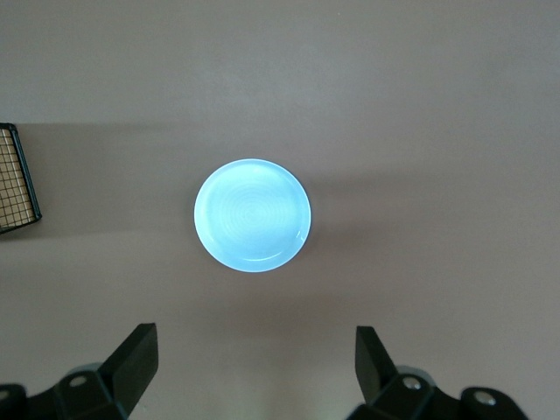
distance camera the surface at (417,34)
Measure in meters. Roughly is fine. 0.49
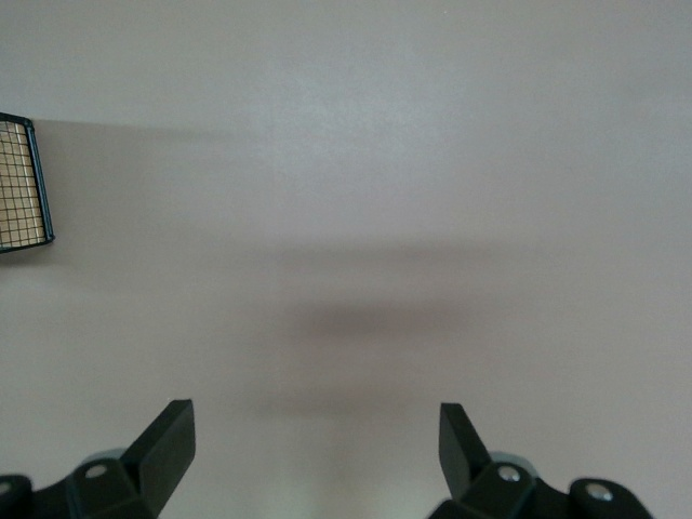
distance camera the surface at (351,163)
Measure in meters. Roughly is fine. 0.53
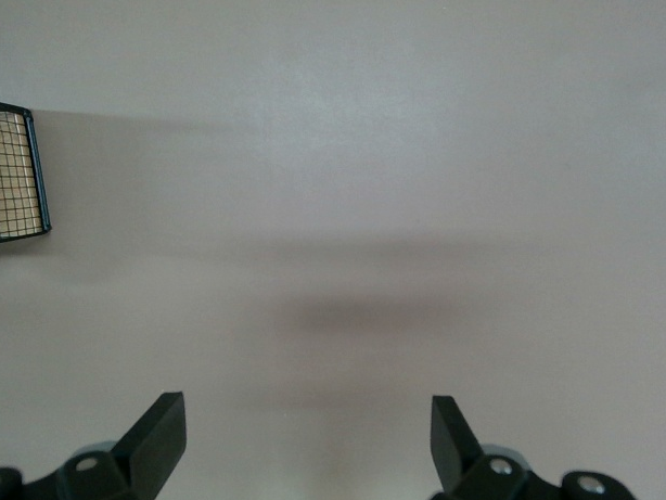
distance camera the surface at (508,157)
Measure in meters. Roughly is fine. 0.52
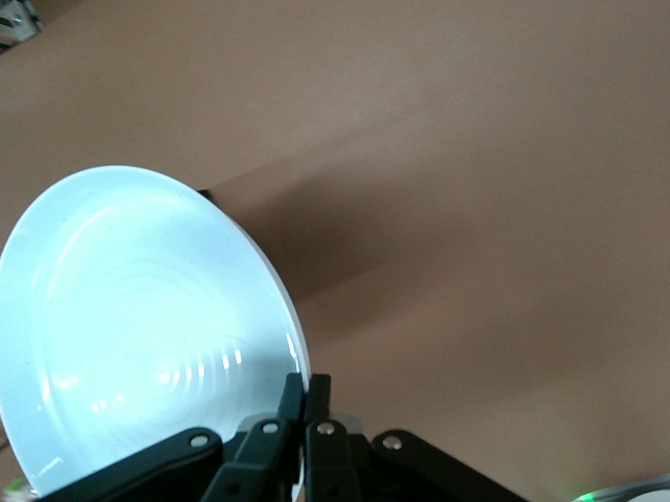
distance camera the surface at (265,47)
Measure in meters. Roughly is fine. 0.48
